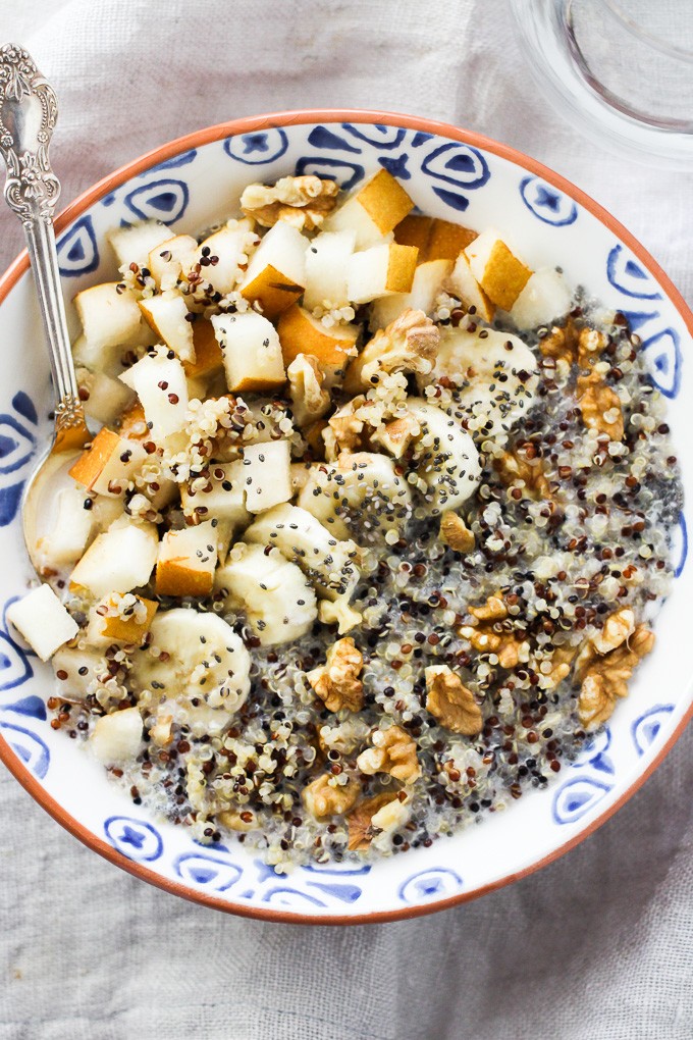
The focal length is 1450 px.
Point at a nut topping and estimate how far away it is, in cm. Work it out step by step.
Location: (290, 202)
Edge pixels: (242, 205), (335, 199)
Apparent size = √((335 − 242)² + (205 − 199)²) = 93 px
Actual size ≈ 2.4 cm
Depth = focal length × actual size / apparent size = 1450 × 2.4 / 93 = 37.4 cm
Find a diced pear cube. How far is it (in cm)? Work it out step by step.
Location: (276, 269)
Edge pixels: (263, 313), (289, 224)
Apparent size = √((289 − 263)² + (313 − 224)²) = 93 px
Actual size ≈ 2.3 cm
Depth = focal length × actual size / apparent size = 1450 × 2.3 / 93 = 35.9 cm
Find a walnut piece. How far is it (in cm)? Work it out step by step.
Location: (610, 678)
Edge pixels: (581, 723), (646, 627)
Apparent size = √((646 − 581)² + (723 − 627)²) = 116 px
Actual size ≈ 2.9 cm
Depth = focal length × actual size / apparent size = 1450 × 2.9 / 116 = 36.2 cm
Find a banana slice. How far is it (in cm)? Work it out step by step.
Location: (195, 667)
Edge pixels: (154, 619), (232, 714)
Apparent size = √((232 − 154)² + (714 − 619)²) = 123 px
Actual size ≈ 3.0 cm
Depth = focal length × actual size / apparent size = 1450 × 3.0 / 123 = 35.4 cm
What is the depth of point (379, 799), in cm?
35.7
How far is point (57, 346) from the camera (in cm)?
35.5
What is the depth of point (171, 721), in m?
0.356
